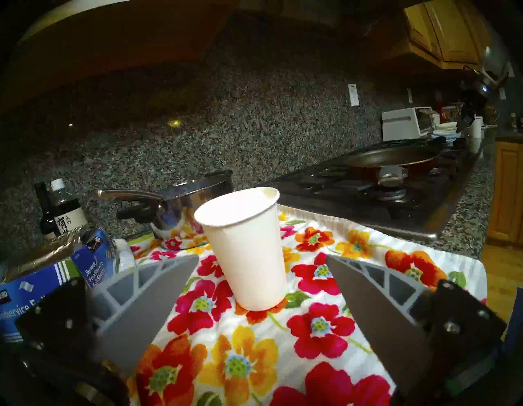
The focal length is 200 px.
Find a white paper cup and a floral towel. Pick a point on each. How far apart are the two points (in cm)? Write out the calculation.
White paper cup: pixel (240, 224), depth ≈ 15.1 cm
Floral towel: pixel (302, 351), depth ≈ 13.9 cm
Gap across the image ≈ 10.8 cm
Depth gap = 15.1 − 13.9 = 1.2 cm
Straight-line distance = √(gap across the image² + depth gap²) = √(10.8² + 1.2²) = 10.9 cm
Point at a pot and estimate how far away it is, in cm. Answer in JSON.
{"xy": [168, 209], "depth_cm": 33.4}
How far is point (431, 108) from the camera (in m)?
1.05
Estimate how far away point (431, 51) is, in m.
0.86
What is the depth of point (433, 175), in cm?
34.9
